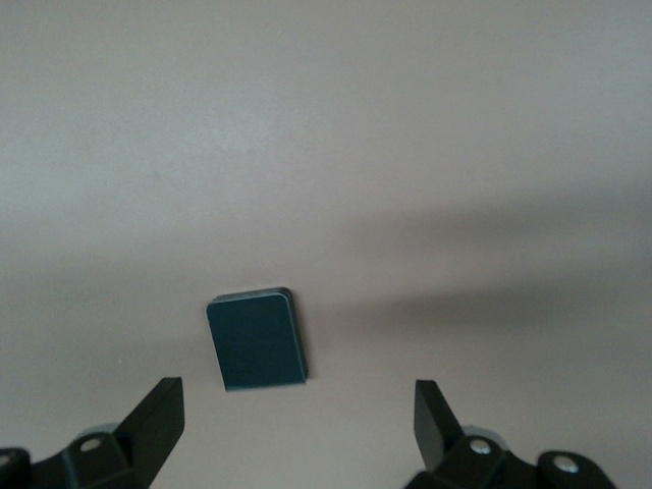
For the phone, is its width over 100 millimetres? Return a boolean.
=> False
